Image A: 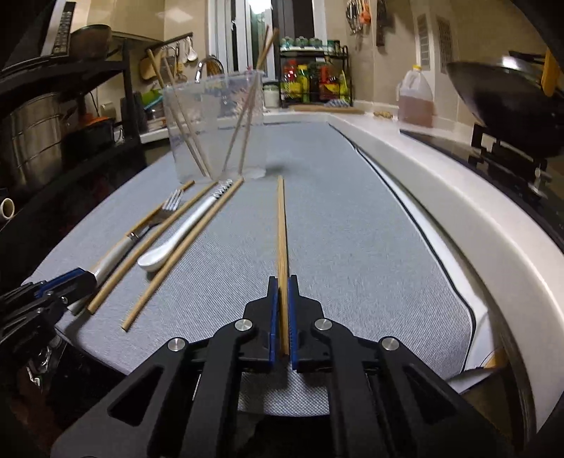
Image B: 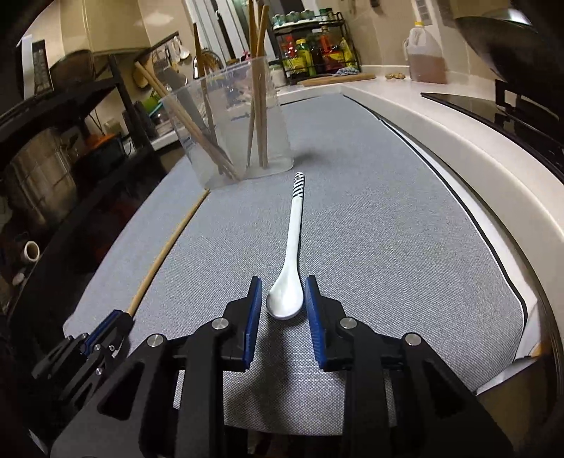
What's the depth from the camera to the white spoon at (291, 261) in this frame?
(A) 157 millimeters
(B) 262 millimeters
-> A
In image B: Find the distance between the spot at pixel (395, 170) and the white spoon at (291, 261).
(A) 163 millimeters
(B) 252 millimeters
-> A
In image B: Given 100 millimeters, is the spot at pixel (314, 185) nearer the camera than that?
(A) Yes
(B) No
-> B
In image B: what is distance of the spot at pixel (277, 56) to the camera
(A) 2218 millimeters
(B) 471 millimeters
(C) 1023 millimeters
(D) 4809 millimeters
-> C
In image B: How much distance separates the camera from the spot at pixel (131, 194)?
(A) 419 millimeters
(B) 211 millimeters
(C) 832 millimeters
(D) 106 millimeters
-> C
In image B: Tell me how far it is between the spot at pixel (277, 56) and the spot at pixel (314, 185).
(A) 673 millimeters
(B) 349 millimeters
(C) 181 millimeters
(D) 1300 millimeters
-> D
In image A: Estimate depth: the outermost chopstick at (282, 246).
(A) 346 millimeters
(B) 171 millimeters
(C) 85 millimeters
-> B
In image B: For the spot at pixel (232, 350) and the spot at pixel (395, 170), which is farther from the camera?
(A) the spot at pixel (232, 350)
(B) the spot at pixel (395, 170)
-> B
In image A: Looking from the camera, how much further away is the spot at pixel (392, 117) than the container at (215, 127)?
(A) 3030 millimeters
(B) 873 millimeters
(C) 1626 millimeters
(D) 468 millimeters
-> D
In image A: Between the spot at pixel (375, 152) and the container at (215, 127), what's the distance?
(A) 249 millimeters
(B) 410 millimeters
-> A
